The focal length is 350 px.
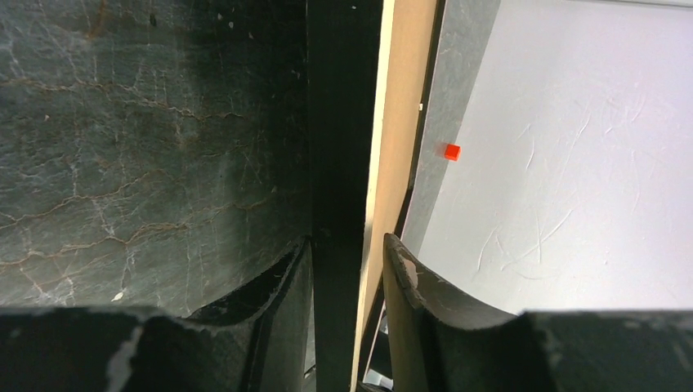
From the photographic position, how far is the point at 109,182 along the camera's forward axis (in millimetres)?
135

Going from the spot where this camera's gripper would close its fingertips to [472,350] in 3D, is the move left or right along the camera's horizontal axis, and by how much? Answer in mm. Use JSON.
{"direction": "right", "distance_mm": 18}

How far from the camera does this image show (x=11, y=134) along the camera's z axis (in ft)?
0.342

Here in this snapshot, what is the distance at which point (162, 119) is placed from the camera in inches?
5.76

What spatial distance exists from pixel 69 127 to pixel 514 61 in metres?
0.863

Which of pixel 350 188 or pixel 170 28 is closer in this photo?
pixel 350 188

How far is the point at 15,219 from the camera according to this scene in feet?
0.367

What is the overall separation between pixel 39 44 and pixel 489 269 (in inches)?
33.11

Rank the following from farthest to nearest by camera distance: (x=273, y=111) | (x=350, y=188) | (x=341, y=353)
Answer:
(x=273, y=111) > (x=341, y=353) > (x=350, y=188)

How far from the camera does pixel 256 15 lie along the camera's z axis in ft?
0.567

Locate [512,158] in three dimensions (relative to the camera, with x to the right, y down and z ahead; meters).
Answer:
(0.361, -0.089, 0.790)

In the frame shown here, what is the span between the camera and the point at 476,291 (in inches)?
32.30

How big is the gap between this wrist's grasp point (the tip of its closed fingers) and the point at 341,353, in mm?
57

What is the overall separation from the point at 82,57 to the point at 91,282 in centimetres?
8.6

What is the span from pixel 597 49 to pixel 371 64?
33.87 inches

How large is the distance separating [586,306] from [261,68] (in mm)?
826

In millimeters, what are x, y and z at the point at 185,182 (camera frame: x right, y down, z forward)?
(-79, -7, 167)

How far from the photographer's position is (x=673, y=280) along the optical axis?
0.680 meters

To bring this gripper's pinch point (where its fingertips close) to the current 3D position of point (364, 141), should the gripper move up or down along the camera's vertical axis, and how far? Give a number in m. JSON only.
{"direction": "up", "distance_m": 0.035}

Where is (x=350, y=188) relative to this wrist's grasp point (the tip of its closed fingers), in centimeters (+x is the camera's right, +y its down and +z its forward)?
(0.1, -2.2, -3.5)

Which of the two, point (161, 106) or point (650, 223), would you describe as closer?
point (161, 106)

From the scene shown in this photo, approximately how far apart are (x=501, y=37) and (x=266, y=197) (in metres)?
0.786

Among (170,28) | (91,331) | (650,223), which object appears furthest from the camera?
(650,223)

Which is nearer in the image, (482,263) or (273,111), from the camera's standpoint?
(273,111)

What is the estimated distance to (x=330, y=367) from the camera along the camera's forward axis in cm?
17.4

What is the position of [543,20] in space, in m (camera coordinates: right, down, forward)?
(0.420, -0.391, 0.769)

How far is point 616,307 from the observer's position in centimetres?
71.5
